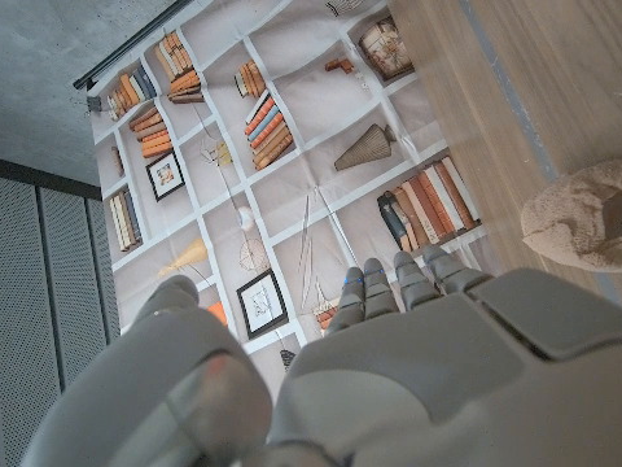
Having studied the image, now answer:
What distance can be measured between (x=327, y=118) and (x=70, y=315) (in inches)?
51.60

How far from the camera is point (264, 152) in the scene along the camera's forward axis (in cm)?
68.6

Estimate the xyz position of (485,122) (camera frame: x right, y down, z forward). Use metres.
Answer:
(0.221, -0.129, 0.350)

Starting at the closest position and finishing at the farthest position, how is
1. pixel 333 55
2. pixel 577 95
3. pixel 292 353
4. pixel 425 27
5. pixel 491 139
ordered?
pixel 577 95
pixel 491 139
pixel 425 27
pixel 292 353
pixel 333 55

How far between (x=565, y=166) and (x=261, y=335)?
1.803 feet

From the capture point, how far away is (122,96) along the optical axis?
899 mm

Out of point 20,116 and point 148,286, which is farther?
point 20,116

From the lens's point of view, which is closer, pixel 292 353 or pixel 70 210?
pixel 292 353

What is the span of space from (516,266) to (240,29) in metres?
0.82

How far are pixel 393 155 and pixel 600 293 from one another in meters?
0.40

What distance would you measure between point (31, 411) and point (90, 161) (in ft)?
2.97

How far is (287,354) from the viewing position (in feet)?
1.90

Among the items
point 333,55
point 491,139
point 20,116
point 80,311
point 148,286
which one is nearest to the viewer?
point 491,139

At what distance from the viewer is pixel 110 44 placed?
3.176 ft

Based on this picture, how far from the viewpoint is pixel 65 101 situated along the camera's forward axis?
1108mm

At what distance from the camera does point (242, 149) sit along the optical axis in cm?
70.9

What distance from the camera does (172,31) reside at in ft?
2.88

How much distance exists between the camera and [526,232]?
21.3 cm

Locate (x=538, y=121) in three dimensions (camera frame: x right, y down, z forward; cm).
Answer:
(20.7, -9.4, 24.7)

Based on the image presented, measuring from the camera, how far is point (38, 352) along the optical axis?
3.789ft

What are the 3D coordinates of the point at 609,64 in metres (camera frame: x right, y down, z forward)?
(0.183, -0.095, 0.163)

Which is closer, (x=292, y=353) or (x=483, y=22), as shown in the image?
(x=483, y=22)

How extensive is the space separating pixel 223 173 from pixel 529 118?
617 millimetres
